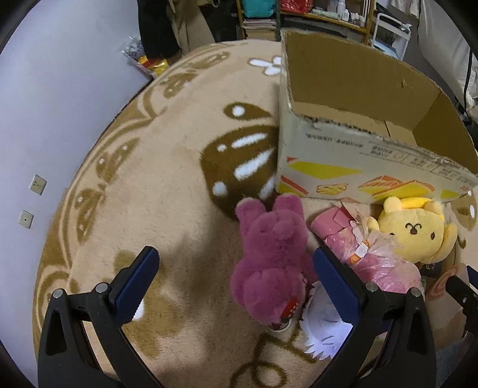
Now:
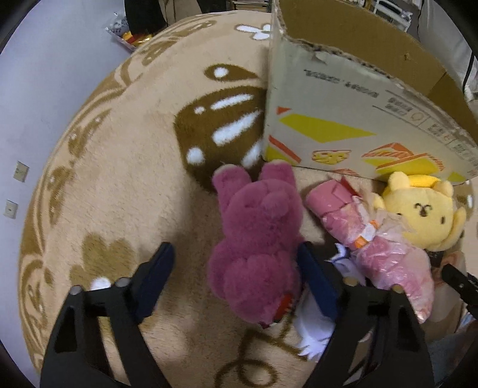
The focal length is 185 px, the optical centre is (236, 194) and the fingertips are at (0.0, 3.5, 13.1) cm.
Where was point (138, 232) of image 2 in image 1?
[169, 251]
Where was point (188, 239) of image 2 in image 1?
[214, 258]
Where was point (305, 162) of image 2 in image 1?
[311, 193]
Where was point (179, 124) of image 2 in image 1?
[205, 161]
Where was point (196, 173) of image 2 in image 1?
[220, 204]
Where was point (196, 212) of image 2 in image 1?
[220, 236]
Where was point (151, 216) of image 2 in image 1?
[181, 239]
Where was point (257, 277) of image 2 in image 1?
[268, 285]
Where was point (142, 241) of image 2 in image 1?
[174, 259]
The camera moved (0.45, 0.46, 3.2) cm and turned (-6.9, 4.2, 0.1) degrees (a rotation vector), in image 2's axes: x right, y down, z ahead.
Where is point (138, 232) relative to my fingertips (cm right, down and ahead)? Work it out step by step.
In image 1: (169, 251)
Lens distortion: too large to triangulate
Estimated depth ≈ 14.1 cm
Right of the camera ≈ -8.5 cm
Down from the camera ≈ 3.2 cm
Offset = (right, down, depth) - fingertips = (-8.5, 3.2, 14.1) - (0.0, 3.5, 13.1) = (-8.5, -0.3, 1.0) cm
Between the fingers? no
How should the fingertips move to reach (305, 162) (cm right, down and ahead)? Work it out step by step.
In image 1: (311, 193)
Lens distortion: too large to triangulate
Estimated depth ≈ 13.6 cm
Right of the camera ≈ 5.4 cm
Down from the camera ≈ -2.6 cm
Offset = (right, down, depth) - fingertips = (5.4, -2.6, 13.6) - (0.0, 3.5, 13.1) = (5.4, -6.1, 0.5) cm
Between the fingers? no
